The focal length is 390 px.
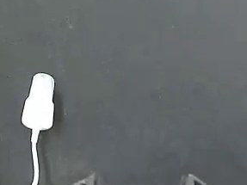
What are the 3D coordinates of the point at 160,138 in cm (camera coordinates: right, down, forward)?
(2.9, 3.7, 30.7)

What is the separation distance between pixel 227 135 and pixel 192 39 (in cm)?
10.2

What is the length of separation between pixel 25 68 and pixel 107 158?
106mm

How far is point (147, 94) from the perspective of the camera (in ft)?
1.079

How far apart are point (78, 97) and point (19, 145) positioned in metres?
0.061

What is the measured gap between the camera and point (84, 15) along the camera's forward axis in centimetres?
37.0

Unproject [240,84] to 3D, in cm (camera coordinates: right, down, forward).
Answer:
(10.3, -0.8, 34.5)

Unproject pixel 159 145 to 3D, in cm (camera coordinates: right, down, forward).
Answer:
(2.8, 4.2, 30.3)

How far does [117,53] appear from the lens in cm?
35.0

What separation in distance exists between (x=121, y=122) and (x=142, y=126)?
1.7cm

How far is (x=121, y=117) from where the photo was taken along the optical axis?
31.4cm

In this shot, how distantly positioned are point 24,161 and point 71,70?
0.089 meters

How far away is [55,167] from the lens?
285mm

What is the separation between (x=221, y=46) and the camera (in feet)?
1.202

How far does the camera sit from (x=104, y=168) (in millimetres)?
289

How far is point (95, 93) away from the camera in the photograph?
1.064 feet

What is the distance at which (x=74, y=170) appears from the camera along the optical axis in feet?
0.937

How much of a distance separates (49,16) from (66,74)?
6.5cm

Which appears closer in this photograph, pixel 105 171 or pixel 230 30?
pixel 105 171
